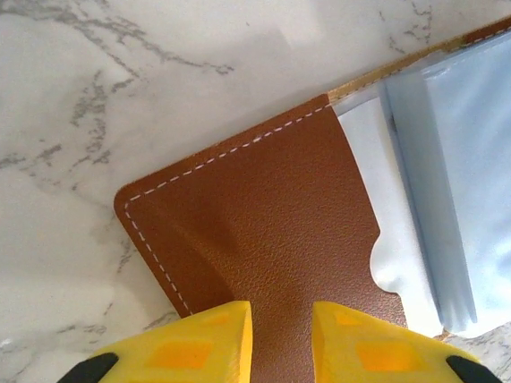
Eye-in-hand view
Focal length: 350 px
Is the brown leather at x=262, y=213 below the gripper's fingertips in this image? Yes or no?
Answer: No.
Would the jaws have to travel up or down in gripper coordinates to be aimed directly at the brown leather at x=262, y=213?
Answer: Move the gripper up.
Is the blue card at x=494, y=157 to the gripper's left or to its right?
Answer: I'm going with right.
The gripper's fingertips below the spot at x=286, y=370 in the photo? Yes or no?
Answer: No.
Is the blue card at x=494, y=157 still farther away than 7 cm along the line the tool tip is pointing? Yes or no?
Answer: no
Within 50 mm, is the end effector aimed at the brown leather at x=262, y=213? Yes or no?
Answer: yes
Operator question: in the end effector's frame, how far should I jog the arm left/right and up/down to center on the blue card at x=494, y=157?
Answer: Shift 6.1 cm right and 3.7 cm up.
